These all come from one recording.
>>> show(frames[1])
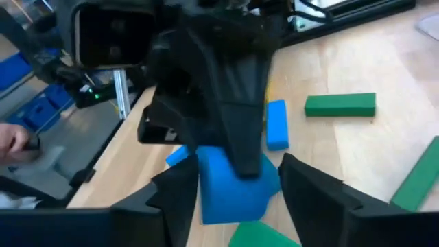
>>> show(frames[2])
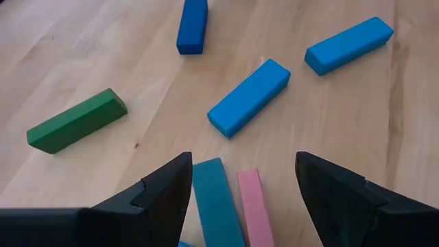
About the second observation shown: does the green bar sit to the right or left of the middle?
Left.
